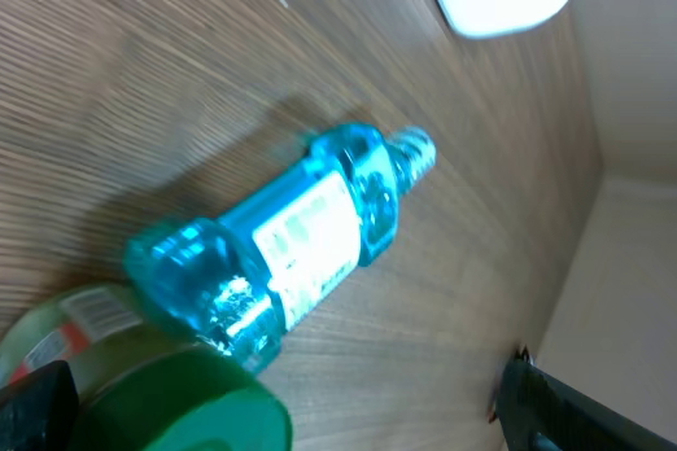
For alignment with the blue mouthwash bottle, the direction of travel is left.
